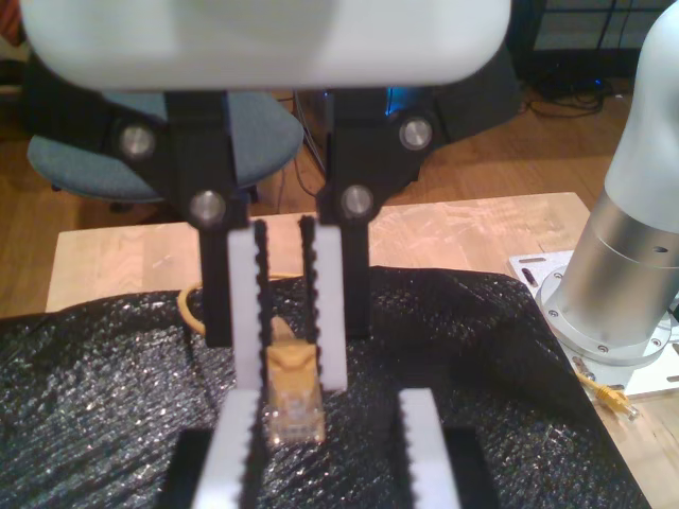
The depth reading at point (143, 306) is 49.2 cm.
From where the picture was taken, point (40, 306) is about 163.7 cm away.
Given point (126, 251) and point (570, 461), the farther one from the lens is point (126, 251).
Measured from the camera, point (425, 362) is 47.7 cm away.
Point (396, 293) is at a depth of 52.7 cm.
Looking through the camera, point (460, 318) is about 51.2 cm away.
